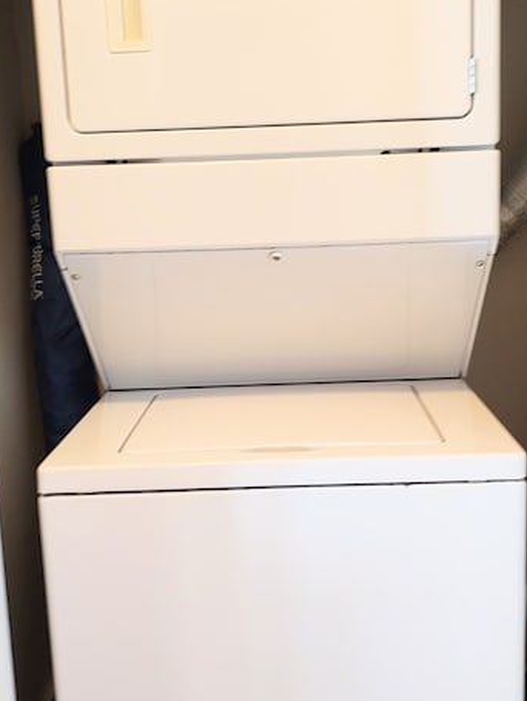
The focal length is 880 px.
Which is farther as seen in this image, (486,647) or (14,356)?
(14,356)

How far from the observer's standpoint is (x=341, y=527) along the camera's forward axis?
1.32 m

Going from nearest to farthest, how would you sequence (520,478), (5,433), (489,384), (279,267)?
(520,478), (279,267), (5,433), (489,384)

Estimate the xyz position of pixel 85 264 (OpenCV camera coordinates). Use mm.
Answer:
(-313, -152, 1567)

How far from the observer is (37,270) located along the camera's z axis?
79.3 inches

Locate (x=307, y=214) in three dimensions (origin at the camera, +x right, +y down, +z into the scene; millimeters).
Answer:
(75, -231, 1504)

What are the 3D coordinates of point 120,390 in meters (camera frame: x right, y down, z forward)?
(-0.29, 0.08, 1.80)

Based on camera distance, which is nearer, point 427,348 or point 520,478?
point 520,478

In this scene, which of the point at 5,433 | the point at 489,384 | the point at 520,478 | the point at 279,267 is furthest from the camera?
the point at 489,384

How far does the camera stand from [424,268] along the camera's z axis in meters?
1.59

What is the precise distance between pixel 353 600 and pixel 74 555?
428 mm

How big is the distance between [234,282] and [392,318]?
1.02 feet

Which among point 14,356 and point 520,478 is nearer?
point 520,478

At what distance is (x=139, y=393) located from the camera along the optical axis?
5.84ft

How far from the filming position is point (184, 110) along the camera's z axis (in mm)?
1472

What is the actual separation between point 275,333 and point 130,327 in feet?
0.90

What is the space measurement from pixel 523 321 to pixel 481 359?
0.15 meters

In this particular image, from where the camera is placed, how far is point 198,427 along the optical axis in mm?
1509

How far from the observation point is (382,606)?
1.34 meters

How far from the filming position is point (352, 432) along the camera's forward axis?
1431 millimetres

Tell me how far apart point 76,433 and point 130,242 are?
0.34 m

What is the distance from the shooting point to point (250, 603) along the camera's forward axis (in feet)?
4.40

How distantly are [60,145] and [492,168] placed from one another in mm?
726
